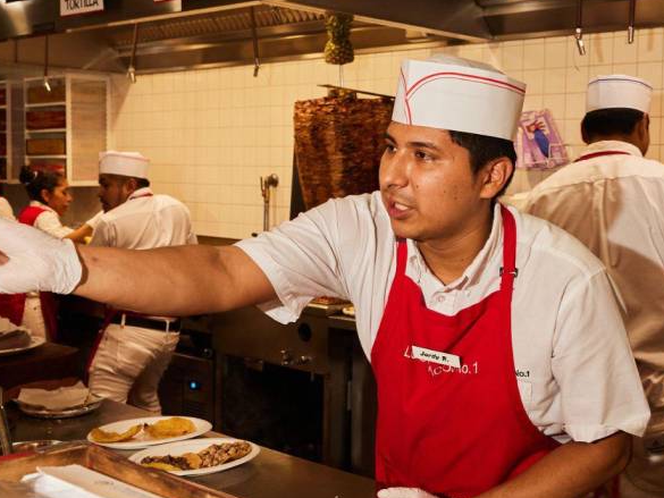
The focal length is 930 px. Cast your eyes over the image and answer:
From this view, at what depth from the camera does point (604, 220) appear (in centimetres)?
308

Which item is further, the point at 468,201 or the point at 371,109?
the point at 371,109

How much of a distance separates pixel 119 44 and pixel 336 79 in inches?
89.1

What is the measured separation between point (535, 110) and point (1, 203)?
353cm

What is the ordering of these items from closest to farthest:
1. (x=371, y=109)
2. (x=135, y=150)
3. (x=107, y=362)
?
(x=371, y=109)
(x=107, y=362)
(x=135, y=150)

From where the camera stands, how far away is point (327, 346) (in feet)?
14.7

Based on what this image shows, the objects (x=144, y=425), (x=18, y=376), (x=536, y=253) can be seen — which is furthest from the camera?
(x=18, y=376)

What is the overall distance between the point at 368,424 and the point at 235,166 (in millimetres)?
2752

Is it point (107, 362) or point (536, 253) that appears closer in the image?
point (536, 253)

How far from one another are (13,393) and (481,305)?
1548 millimetres

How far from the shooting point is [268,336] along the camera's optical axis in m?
4.81

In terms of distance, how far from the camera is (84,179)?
293 inches

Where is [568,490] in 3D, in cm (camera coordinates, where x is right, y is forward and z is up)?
(45, 176, -46)

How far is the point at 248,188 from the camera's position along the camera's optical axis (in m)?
6.52

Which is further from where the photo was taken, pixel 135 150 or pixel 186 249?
pixel 135 150

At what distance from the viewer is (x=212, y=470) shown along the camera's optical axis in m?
2.09

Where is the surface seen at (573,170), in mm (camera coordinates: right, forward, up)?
(835, 3164, 270)

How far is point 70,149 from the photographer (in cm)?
730

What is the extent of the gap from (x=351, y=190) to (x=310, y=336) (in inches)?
35.9

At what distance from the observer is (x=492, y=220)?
200cm

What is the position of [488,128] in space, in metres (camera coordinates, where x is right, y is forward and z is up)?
(0.33, 1.92, 0.25)

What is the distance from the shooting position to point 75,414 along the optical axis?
2604 millimetres

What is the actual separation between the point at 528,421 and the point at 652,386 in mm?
1214
